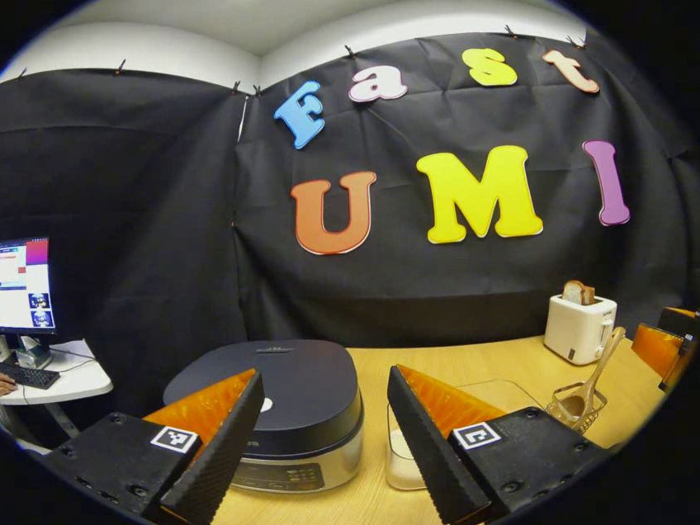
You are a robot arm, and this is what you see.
distance from camera to the wooden counter seen at column 464, row 365? A rough figure will do. Say it as you would aloud. Fifty-six centimetres
Say the depth of the spot at column 243, row 100. A rough figure will do. Say it as you would aloud. Ninety-eight centimetres
Tell me how far into the scene the spot at column 134, row 381 sits, measured from the camera. A rough figure will do. Say it as you would aloud. Sixty centimetres
Using depth, how far is the wooden counter seen at column 464, row 365 from the spot at column 343, row 209? A rough figure will do. Say it as you would aloud. Sixty-two centimetres
